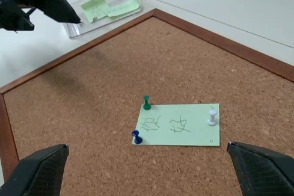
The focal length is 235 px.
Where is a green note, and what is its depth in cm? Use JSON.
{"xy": [179, 124], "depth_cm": 21.9}
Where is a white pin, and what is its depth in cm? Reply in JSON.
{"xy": [212, 116], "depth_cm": 20.5}
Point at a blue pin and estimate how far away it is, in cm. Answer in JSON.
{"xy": [137, 138], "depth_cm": 21.5}
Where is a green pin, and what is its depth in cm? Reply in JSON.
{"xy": [145, 101], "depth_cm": 23.8}
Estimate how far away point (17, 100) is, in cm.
32.2
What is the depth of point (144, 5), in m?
0.44
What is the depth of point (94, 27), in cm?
42.8
